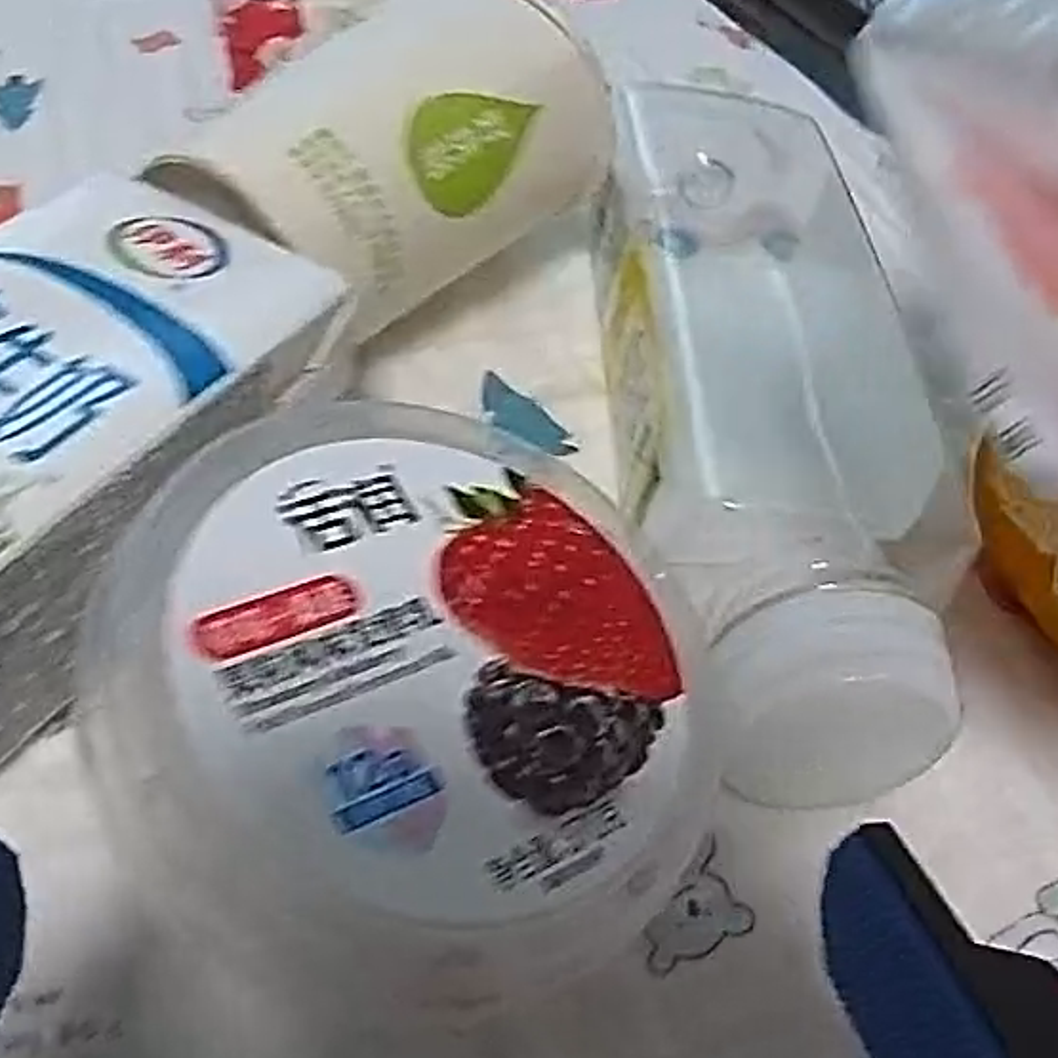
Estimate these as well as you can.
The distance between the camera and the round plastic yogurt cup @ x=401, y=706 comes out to 147 mm.
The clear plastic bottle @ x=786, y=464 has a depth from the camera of 184 mm.
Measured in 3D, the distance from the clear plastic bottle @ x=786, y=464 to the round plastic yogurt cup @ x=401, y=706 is 80 mm.
